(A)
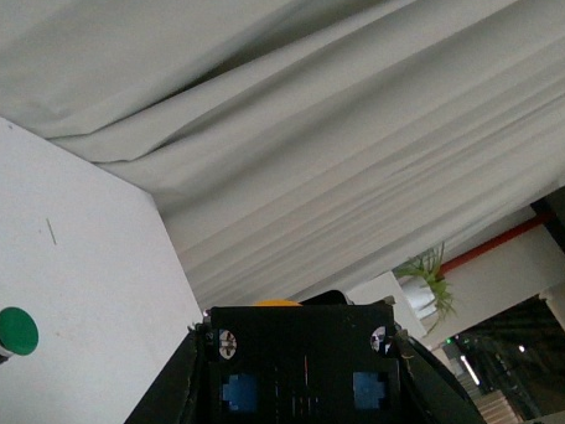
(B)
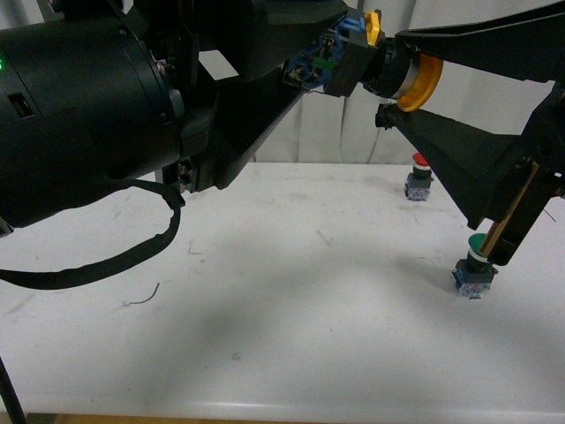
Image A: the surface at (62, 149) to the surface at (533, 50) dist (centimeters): 84
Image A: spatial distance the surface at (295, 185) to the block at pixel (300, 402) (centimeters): 94
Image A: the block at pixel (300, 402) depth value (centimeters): 8
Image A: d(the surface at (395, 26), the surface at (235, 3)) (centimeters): 30
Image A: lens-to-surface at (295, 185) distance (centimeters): 102
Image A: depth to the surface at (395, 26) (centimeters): 78
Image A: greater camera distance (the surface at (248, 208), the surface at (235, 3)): surface at (248, 208)
